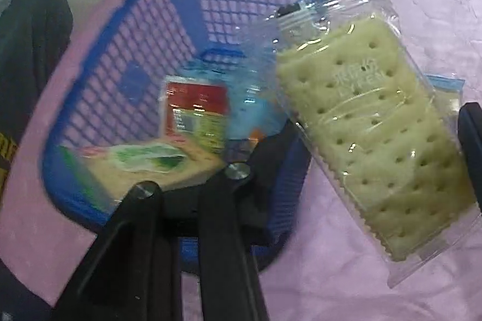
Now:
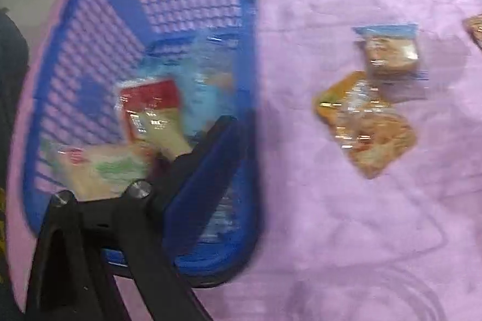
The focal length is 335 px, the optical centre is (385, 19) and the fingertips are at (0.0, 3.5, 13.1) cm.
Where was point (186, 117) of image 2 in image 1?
[231, 123]
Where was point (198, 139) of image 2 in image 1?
[241, 145]
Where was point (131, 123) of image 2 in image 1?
[171, 117]
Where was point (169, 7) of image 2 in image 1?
[229, 19]
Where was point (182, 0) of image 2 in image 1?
[244, 15]
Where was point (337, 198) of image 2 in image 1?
[358, 231]
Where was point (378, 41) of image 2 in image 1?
[427, 88]
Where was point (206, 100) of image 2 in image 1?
[253, 111]
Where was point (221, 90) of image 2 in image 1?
[269, 105]
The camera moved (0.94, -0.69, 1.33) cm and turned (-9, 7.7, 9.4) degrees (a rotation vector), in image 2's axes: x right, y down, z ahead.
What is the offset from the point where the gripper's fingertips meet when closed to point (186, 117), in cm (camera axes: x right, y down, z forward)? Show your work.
Same point in image 1: (231, 123)
Lens distortion: noticeable, but triangulation still works here
With the camera's turn undone = (231, 123) rotated by (9, -7.7, -9.4) degrees = (197, 101)
Disparity in y = 101 − 117 = -16 px
Pixels from centre = 101 − 19 = 82 px
Depth = (focal length × move down − pixels from centre × move ahead) / disparity = (335 × (-0.69) − 82 × 1.33) / (-16) = (-231.15 − 109.06) / (-16) = -340.21 / (-16) = 21.3 cm
Right of the camera ≈ -15.1 cm
Down from the camera ≈ 7.4 cm
Offset = (right, down, depth) − fingertips = (-15.1, 7.4, 21.3) − (0.0, 3.5, 13.1) = (-15.1, 3.9, 8.2) cm
Between the fingers? no
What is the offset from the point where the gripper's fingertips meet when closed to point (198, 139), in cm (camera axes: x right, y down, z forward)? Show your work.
Same point in image 1: (241, 145)
Lens distortion: noticeable, but triangulation still works here
With the camera's turn undone = (241, 145) rotated by (9, -7.7, -9.4) degrees = (213, 119)
Disparity in y = 119 − 139 = -20 px
Pixels from centre = 119 − 19 = 100 px
Depth = (focal length × move down − pixels from centre × move ahead) / disparity = (335 × (-0.69) − 100 × 1.33) / (-20) = (-231.15 − 133) / (-20) = -364.15 / (-20) = 18.2 cm
Right of the camera ≈ -12.1 cm
Down from the camera ≈ 7.7 cm
Offset = (right, down, depth) − fingertips = (-12.1, 7.7, 18.2) − (0.0, 3.5, 13.1) = (-12.1, 4.2, 5.1) cm
Between the fingers? no
